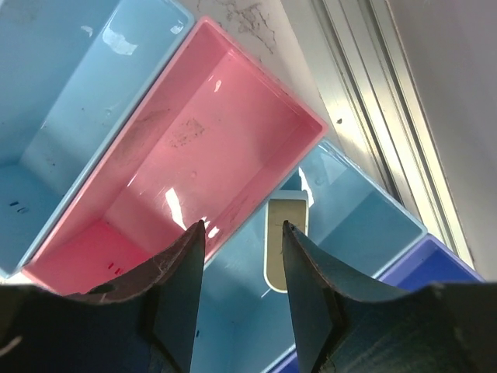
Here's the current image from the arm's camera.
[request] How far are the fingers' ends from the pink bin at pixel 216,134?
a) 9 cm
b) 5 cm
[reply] a) 9 cm
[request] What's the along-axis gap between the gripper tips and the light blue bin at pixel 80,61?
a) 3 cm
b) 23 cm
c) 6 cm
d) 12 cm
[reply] d) 12 cm
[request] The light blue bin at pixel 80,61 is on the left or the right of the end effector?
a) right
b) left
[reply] b) left
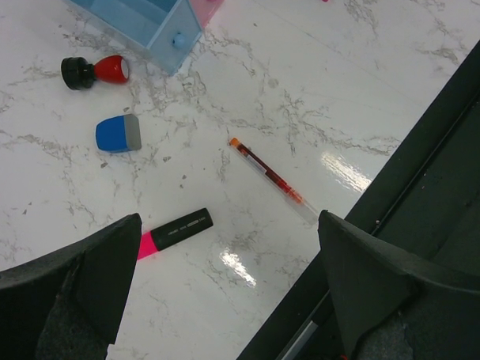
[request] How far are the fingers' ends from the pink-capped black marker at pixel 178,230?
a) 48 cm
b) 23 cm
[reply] b) 23 cm
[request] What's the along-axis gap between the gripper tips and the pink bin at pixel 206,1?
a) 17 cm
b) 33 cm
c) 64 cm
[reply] b) 33 cm
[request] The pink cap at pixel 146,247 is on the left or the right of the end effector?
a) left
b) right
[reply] a) left
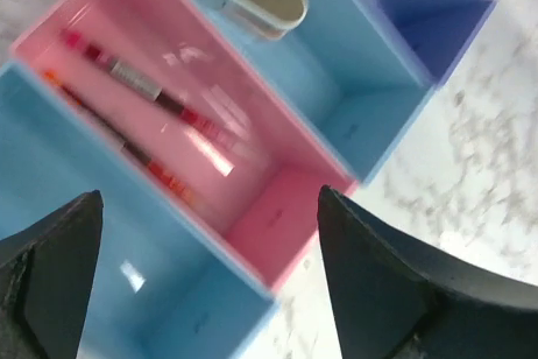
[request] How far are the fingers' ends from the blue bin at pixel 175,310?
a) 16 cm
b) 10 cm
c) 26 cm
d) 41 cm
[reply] a) 16 cm
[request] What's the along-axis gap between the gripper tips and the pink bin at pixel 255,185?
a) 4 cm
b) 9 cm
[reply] b) 9 cm
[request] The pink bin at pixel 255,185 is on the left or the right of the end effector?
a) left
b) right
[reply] b) right
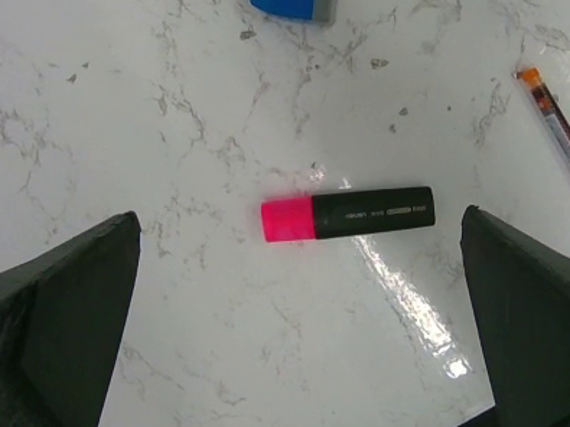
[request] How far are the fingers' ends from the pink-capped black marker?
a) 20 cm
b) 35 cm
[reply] a) 20 cm
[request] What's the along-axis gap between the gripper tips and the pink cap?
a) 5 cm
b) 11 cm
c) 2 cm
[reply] b) 11 cm
